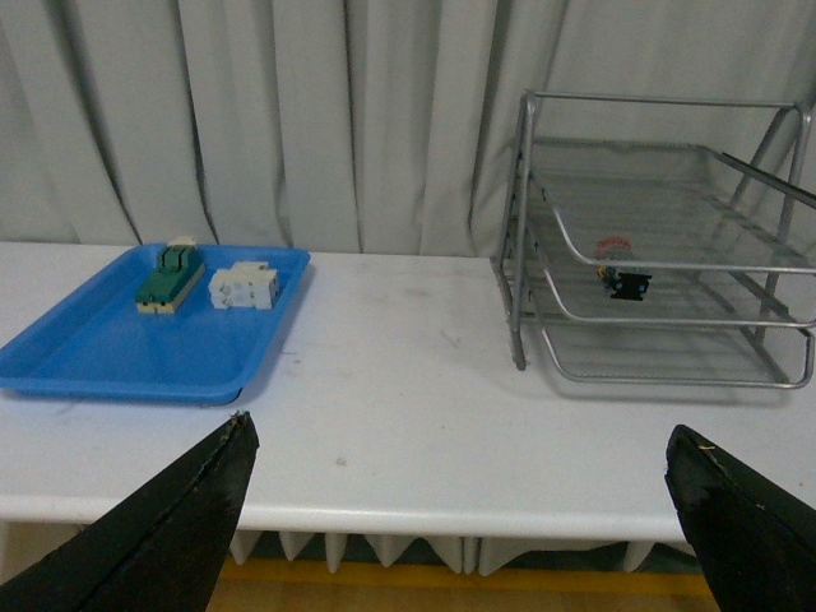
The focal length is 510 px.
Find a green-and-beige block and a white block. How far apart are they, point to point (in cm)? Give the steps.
Green-and-beige block: at (170, 276), depth ≈ 64.0 cm
White block: at (246, 284), depth ≈ 62.0 cm
Gap in the image plane ≈ 10.5 cm
Depth gap = 64.0 - 62.0 = 2.0 cm
Total distance = √(gap in the image plane² + depth gap²) = √(10.5² + 2.0²) = 10.7 cm
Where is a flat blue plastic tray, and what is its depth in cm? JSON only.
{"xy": [115, 351], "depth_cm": 55.7}
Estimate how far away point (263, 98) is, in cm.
63.8
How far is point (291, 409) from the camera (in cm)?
48.3
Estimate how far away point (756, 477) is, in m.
0.082
